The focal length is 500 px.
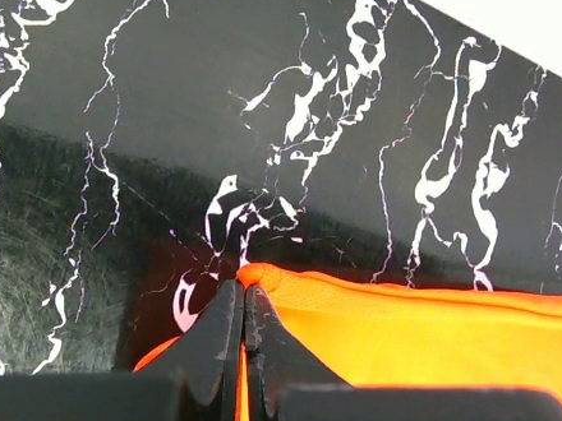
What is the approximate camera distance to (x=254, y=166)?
9.58 inches

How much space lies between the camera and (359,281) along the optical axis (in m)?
0.27

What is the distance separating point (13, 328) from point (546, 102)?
0.32 meters

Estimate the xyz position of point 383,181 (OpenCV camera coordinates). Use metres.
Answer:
(0.055, -0.015, 0.272)

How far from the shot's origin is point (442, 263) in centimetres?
28.7

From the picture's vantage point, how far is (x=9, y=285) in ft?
0.65

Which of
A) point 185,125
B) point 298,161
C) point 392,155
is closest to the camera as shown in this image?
point 185,125

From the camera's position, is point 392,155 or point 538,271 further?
point 538,271

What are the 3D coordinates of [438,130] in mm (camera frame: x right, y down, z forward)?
(88, -45, 287)

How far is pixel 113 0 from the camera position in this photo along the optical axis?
0.22 m

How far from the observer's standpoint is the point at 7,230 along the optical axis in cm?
19.9

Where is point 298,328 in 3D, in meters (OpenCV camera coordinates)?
(0.004, 0.025, 0.105)

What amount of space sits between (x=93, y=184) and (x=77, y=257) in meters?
0.03

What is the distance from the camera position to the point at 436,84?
0.940ft

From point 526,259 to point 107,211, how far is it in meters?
0.25

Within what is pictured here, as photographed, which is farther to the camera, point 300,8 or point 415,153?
point 415,153

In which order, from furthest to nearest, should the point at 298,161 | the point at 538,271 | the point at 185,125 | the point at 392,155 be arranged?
the point at 538,271 > the point at 392,155 > the point at 298,161 > the point at 185,125

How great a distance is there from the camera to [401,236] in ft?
0.91

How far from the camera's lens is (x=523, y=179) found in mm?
312

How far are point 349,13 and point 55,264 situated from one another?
191 mm

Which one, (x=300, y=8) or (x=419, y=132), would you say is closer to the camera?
(x=300, y=8)

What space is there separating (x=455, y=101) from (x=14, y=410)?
29.6 cm

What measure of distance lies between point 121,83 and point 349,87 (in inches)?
4.54
